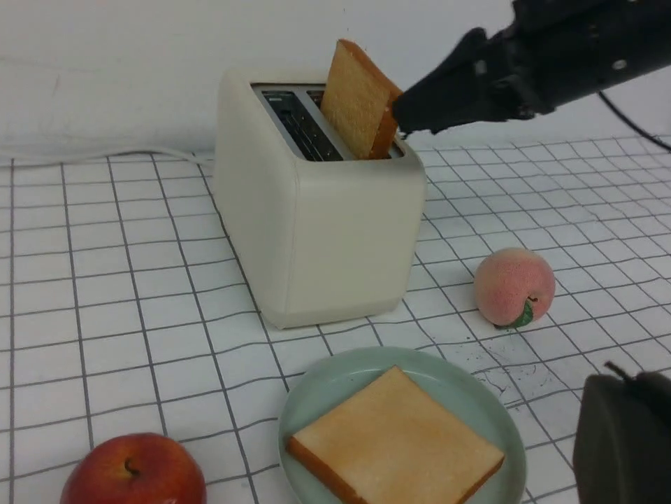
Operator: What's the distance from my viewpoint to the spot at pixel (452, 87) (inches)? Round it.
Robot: Maybe 16 in.
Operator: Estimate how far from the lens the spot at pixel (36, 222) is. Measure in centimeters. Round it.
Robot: 64 cm, roughly.
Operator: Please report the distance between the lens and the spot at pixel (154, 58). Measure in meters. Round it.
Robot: About 0.72 m.
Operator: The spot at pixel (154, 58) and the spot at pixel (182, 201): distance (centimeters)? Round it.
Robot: Straight line: 16 cm.
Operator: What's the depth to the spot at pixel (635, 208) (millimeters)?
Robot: Close to 886 mm.
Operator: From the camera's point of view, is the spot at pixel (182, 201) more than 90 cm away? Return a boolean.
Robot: false
